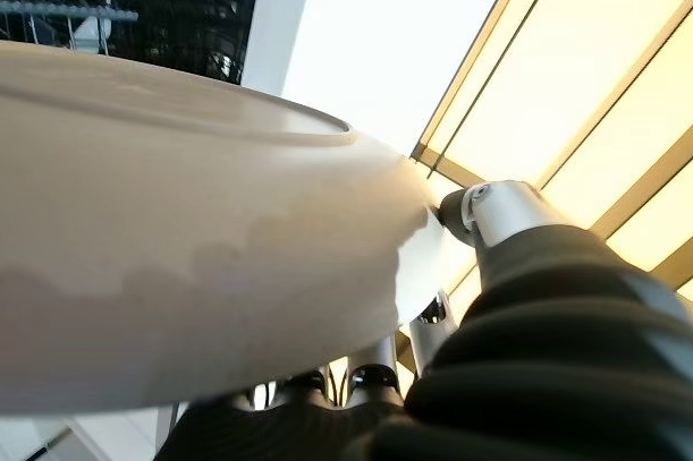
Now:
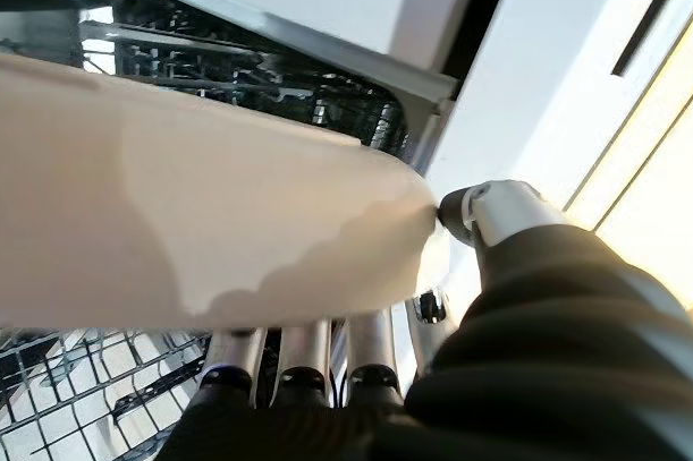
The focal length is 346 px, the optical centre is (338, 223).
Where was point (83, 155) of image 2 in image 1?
out of view
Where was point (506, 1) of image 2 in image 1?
out of view
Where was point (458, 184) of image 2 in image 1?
[283, 16]
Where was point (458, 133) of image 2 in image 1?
out of view
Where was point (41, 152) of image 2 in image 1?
out of view
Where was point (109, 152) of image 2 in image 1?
out of view
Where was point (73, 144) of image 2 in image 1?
out of view
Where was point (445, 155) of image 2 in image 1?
out of view
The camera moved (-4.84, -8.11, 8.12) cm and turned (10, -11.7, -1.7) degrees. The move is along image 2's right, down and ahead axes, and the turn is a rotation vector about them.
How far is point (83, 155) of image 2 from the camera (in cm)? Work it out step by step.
Match in image 1: out of view, so can't triangulate
Estimated depth ≈ 6.6 cm
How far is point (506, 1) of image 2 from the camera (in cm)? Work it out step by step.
Match in image 1: out of view, so can't triangulate
Estimated depth ≈ 15.7 cm
